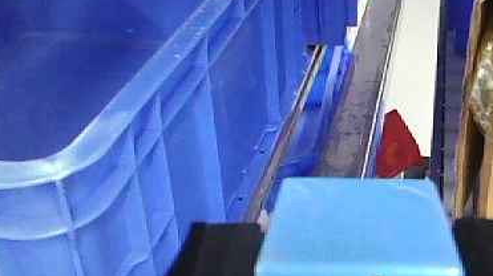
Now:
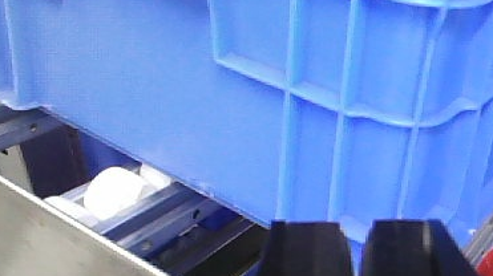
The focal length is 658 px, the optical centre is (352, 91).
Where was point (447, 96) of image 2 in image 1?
[112, 267]
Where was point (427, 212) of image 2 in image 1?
out of view
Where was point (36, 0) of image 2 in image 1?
out of view
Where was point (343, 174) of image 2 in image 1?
out of view
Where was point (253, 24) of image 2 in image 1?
out of view
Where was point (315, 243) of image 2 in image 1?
on the gripper
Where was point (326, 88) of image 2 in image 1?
out of view
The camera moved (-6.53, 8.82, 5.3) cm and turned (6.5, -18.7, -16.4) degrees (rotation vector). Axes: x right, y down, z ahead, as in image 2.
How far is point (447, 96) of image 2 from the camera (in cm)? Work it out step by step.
In image 1: (112, 267)
Lens distortion: small
Without the rotation = (112, 267) rotated by (-6.5, 18.7, 16.4) degrees = (283, 290)
Parallax in y = 290 − 96 = 194 px
Pixels from centre = 290 − 91 = 199 px
Depth = (focal length × move down − pixels from centre × move ahead) ÷ parallax = (658 × 8.82 − 199 × 5.3) ÷ 194 = (5803.56 − 1054.7) ÷ 194 = 4748.86 ÷ 194 = 24.5 cm
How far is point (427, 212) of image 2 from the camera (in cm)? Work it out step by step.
In image 1: out of view, so can't triangulate
Estimated depth ≈ 27.2 cm
